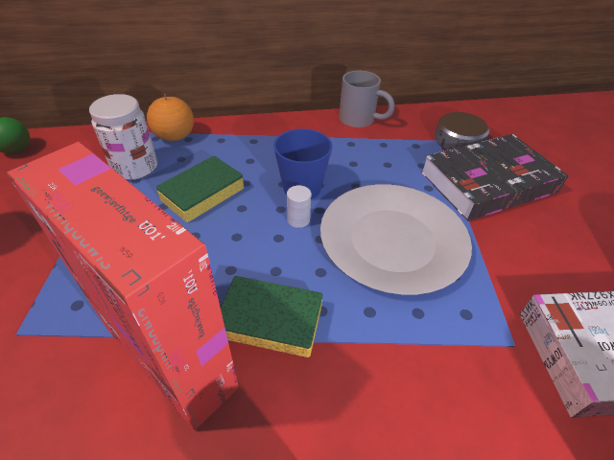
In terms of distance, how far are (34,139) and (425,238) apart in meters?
0.66

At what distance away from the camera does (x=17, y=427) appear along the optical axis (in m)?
0.38

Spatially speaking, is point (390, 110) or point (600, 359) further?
point (390, 110)

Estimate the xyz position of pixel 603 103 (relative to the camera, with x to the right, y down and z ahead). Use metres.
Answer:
(0.601, -0.256, 0.824)

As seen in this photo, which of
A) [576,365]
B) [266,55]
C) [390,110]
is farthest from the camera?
[266,55]

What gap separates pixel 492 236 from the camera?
560mm

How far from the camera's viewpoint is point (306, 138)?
23.36 inches

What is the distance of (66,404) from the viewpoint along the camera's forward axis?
0.39 meters

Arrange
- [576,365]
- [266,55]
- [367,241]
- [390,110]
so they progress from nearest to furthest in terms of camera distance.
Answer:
[576,365] → [367,241] → [390,110] → [266,55]

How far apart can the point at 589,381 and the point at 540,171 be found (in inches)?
13.19

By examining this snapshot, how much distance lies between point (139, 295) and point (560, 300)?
427 mm

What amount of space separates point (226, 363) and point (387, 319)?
0.19m

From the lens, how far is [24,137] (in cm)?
64.1

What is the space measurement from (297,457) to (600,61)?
1120 mm

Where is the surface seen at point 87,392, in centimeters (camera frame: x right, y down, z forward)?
(-21.5, 16.0, 39.9)

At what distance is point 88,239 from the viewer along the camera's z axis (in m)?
0.25

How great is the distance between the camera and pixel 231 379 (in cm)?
38.0

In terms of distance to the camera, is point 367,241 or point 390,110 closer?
point 367,241

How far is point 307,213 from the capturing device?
0.54 meters

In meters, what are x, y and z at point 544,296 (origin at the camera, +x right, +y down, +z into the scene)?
(0.259, 0.073, 0.443)

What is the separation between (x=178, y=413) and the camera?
0.39 metres

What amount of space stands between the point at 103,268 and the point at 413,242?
401mm
